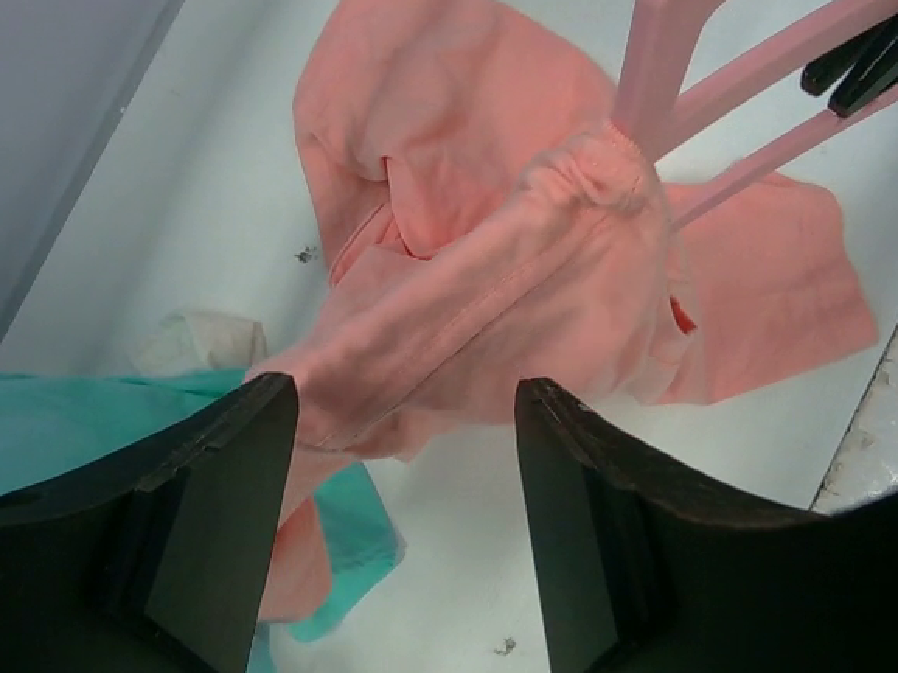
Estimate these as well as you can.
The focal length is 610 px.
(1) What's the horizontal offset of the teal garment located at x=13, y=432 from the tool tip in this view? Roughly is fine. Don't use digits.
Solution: Left: twenty-four centimetres.
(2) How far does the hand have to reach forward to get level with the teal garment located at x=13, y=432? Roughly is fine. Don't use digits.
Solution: Nine centimetres.
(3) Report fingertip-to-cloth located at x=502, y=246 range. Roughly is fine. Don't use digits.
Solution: Four centimetres.
